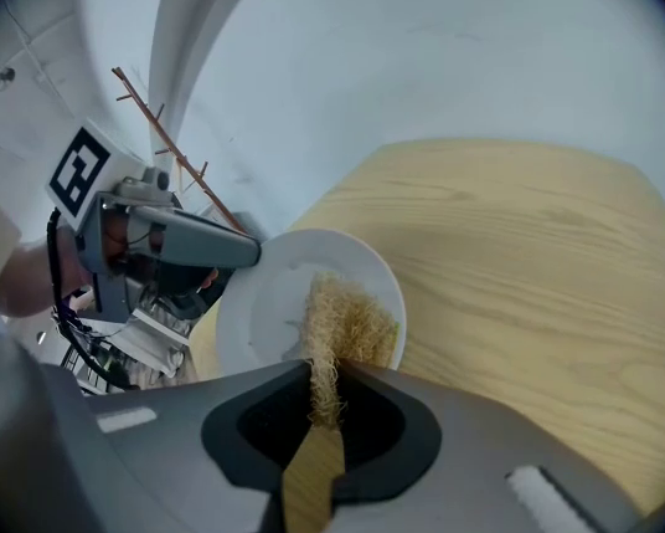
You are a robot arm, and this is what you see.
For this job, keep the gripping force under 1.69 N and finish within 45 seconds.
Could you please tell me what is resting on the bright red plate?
The plate is actually white, and a tan, stringy, fibrous clump is on it.
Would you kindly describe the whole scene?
A gripper in the foreground holds a light brown handle with a tan, stringy clump at its end, over a white plate. On the left, a second gripper carrying a black-and-white square marker holds the plate's edge, with a person's arm behind it. A light wooden table stands against a pale wall, and a thin brown rack with short pegs is in the background.
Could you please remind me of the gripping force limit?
Under 1.69 N.
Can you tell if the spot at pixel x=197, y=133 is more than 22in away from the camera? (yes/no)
Yes
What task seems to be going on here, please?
It looks like the plate is being wiped or scrubbed with a fibrous tool held in the gripper.
